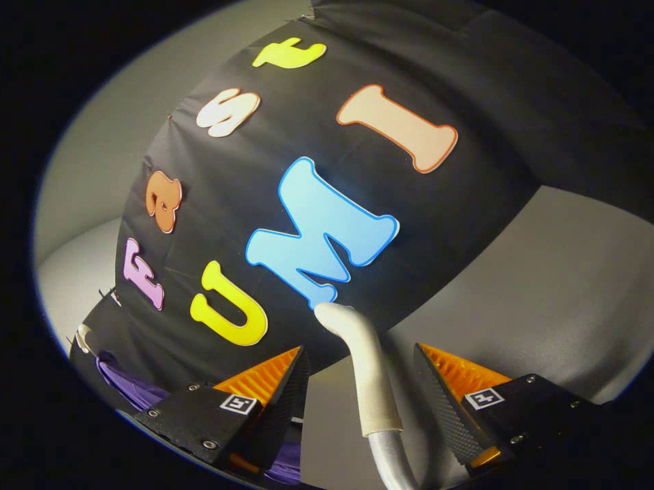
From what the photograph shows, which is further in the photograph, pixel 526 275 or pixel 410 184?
pixel 410 184

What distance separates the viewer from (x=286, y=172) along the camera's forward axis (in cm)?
49.5

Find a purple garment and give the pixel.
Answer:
(132, 388)

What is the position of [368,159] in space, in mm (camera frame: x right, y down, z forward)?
(85, -216, 450)

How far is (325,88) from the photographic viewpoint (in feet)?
1.384

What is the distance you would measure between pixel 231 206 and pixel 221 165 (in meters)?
0.142

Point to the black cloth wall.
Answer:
[500, 101]

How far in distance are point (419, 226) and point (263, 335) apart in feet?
1.908

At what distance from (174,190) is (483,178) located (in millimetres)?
881

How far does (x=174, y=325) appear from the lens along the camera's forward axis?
73.9 centimetres

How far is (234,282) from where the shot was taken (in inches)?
23.91

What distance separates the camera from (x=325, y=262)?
525 mm

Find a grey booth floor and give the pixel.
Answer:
[561, 299]

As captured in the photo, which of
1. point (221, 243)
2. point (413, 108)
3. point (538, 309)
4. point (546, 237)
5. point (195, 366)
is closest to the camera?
point (538, 309)

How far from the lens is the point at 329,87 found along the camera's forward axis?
0.419 meters

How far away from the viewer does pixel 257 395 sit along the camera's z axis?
81 mm

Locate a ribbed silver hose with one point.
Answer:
[391, 459]

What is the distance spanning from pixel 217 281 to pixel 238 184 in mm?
331

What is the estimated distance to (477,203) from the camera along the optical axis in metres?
0.417

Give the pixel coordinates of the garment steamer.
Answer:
(364, 360)

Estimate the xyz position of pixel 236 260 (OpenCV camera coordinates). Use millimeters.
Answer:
(-254, 48, 588)

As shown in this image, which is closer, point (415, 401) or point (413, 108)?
point (415, 401)
